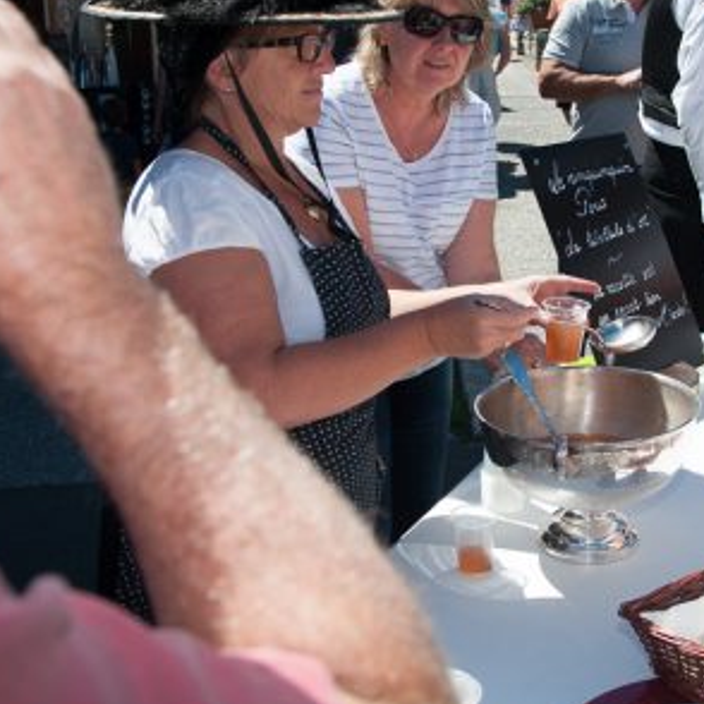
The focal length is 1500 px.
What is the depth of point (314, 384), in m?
1.816
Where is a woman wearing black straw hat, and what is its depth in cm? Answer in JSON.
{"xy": [274, 211], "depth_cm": 189.8}
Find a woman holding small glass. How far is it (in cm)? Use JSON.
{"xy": [420, 180], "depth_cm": 261.1}
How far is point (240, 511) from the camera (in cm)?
98.0
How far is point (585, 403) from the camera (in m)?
2.012
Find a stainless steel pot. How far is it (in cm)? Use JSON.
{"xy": [597, 448], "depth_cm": 174.2}
